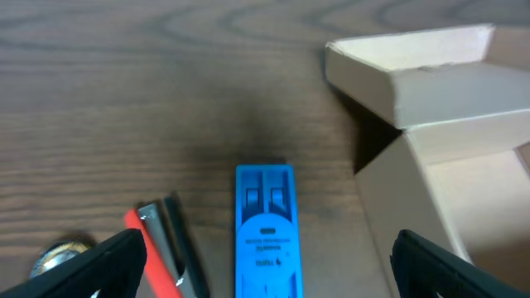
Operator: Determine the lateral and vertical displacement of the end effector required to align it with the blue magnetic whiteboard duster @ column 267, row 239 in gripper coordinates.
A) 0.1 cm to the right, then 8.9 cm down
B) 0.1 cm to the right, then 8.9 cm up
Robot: A
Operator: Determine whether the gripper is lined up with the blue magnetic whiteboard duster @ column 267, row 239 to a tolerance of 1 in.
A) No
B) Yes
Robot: A
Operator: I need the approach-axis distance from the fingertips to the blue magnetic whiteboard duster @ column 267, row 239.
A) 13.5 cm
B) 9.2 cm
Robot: B
